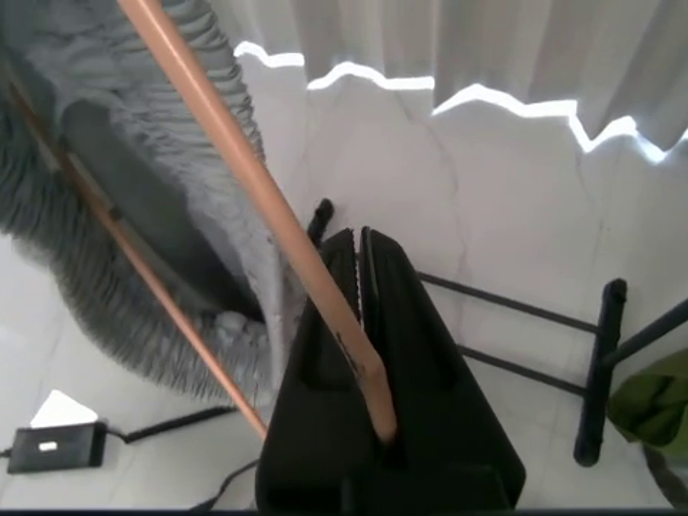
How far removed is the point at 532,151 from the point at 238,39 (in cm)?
98.9

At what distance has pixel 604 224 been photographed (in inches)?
45.75

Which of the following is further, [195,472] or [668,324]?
[195,472]

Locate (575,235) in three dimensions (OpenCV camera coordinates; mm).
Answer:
(563, -54, 1158)

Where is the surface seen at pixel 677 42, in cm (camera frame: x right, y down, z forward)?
(70.2, -45.6, 100.8)

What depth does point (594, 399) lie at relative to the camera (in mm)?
968

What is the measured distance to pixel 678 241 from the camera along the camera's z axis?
3.671ft

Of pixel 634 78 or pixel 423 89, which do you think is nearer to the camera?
pixel 634 78

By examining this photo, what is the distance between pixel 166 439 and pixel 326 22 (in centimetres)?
119.6

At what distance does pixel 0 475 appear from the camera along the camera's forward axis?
1089mm

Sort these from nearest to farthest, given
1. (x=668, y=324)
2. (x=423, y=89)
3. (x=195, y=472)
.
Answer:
(x=668, y=324) → (x=195, y=472) → (x=423, y=89)

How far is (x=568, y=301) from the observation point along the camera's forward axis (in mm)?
1091

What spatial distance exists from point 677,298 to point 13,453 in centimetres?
157.7

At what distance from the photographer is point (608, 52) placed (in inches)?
42.70

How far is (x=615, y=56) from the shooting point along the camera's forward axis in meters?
1.077

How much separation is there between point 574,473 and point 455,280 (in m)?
0.469

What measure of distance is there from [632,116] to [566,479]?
887 millimetres

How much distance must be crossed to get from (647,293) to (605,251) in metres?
0.126

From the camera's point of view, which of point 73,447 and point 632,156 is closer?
point 73,447

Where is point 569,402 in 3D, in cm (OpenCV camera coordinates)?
(47.1, 30.2, 99.1)

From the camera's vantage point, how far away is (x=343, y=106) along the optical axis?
1.429 meters

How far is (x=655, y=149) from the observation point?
47.78 inches

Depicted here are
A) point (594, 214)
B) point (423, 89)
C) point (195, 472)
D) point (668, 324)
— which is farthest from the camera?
point (423, 89)
